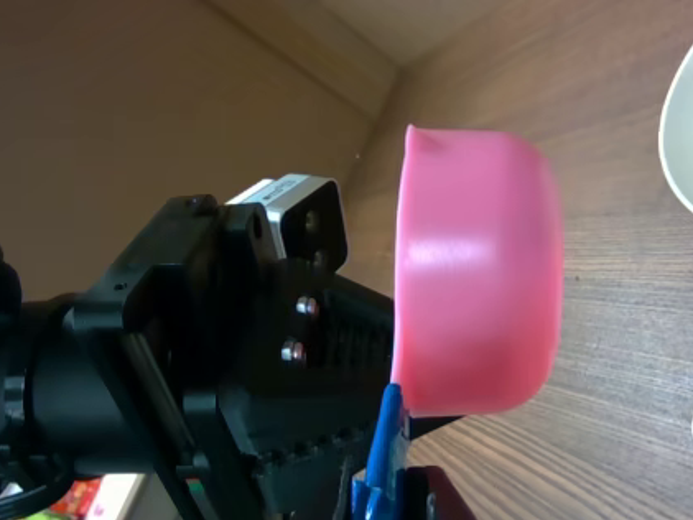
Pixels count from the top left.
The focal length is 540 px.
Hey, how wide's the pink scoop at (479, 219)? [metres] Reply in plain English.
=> From the image, the width of the pink scoop at (479, 219) is estimated at 0.036 metres.
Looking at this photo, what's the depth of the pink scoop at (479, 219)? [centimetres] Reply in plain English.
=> The distance between the lens and the pink scoop at (479, 219) is 10.9 centimetres.
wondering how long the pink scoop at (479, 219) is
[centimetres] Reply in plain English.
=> End to end, the pink scoop at (479, 219) spans about 6.5 centimetres.
